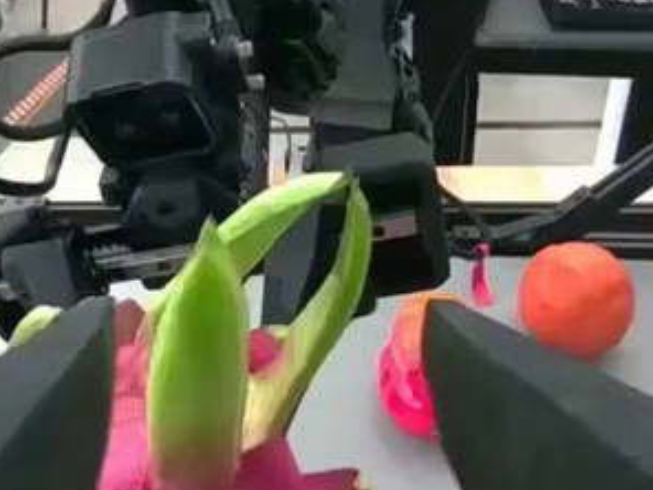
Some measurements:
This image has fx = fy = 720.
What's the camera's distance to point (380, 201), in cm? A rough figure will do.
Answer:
25cm
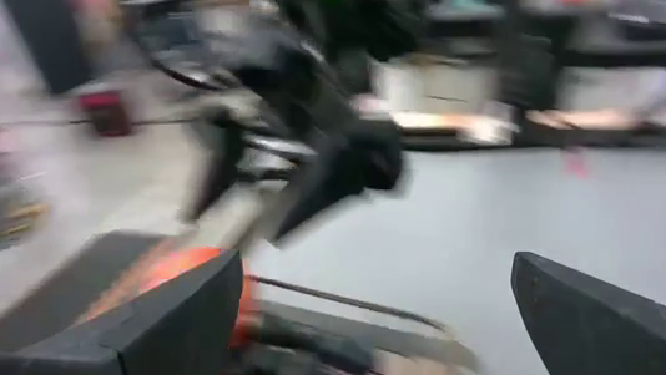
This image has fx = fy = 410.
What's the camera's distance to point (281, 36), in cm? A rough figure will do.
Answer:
27cm
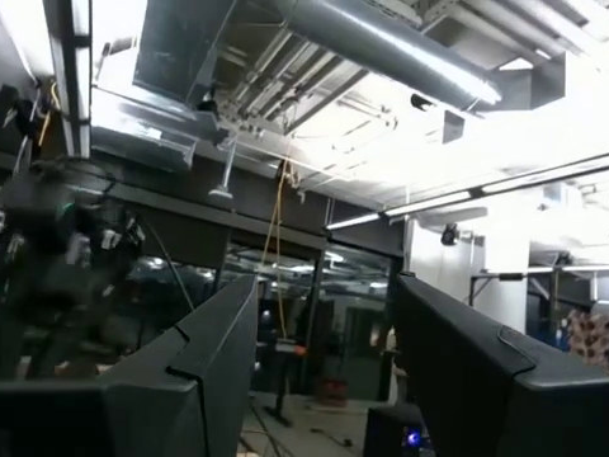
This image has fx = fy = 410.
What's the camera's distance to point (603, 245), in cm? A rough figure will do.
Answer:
425cm
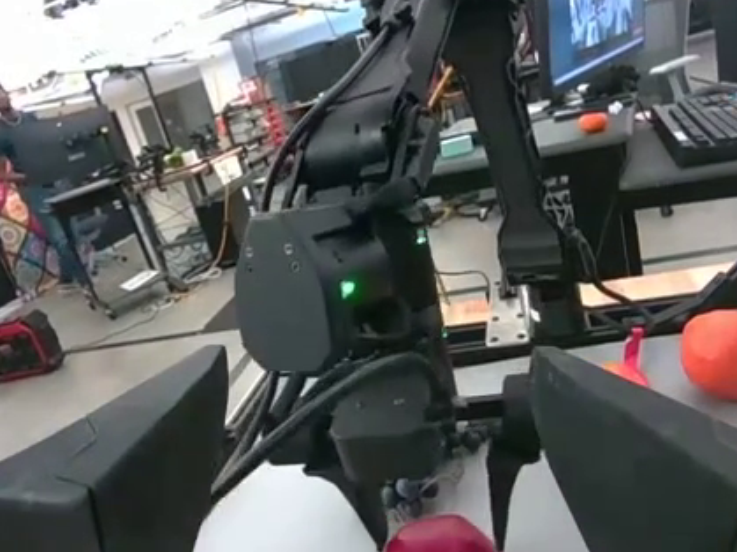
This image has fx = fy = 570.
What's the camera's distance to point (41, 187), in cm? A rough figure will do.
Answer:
363cm
